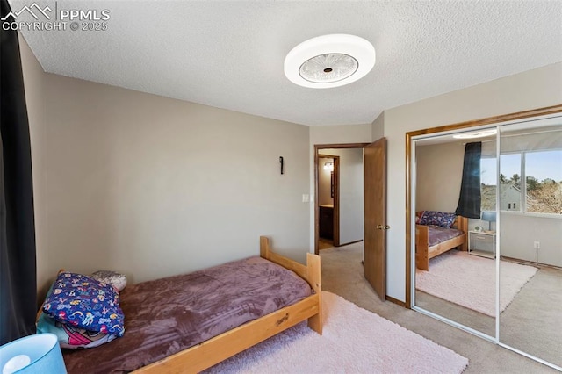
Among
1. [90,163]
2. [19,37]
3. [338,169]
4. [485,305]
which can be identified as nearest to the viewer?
[19,37]

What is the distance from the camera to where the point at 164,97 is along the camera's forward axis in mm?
2434

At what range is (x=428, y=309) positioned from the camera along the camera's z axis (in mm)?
2643

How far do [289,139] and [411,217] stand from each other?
1880 mm

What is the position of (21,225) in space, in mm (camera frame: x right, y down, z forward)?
(-1255, 185, 1142)

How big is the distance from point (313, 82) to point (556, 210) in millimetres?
2390

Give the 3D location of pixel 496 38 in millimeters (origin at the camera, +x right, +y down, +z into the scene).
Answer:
(1353, -934, 1481)

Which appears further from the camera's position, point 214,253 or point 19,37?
point 214,253

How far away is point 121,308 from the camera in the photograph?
175cm

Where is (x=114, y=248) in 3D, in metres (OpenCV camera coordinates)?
(-1.52, 0.56, 2.15)

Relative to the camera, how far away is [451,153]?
2.67 metres

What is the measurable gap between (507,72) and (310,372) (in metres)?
2.85

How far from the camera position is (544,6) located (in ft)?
4.00

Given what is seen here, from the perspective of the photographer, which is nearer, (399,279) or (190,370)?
(190,370)

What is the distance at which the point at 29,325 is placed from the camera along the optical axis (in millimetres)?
1182

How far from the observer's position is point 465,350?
2.00 metres

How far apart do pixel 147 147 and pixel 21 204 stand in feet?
4.27

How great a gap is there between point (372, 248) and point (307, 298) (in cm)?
144

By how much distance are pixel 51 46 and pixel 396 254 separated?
3.59 m

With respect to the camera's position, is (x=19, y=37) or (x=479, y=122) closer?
(x=19, y=37)

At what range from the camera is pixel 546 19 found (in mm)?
1321

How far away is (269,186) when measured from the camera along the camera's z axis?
3.26 meters

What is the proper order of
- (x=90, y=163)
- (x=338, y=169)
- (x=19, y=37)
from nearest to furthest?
(x=19, y=37) → (x=90, y=163) → (x=338, y=169)
